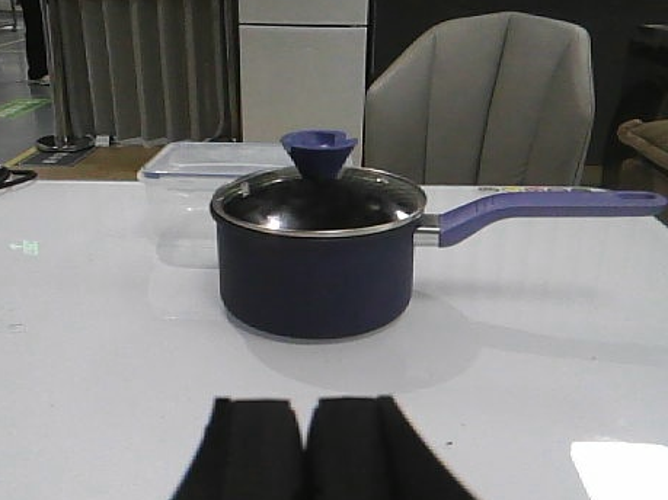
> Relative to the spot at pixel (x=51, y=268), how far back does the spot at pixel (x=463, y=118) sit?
37.7 inches.
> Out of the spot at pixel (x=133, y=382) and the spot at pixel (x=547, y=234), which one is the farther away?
The spot at pixel (x=547, y=234).
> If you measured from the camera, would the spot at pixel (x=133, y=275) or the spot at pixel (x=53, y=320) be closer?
The spot at pixel (x=53, y=320).
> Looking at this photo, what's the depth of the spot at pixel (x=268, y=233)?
20.0 inches.
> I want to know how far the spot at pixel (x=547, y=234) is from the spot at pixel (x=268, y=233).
15.0 inches.
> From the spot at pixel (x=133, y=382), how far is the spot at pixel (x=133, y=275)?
7.4 inches.
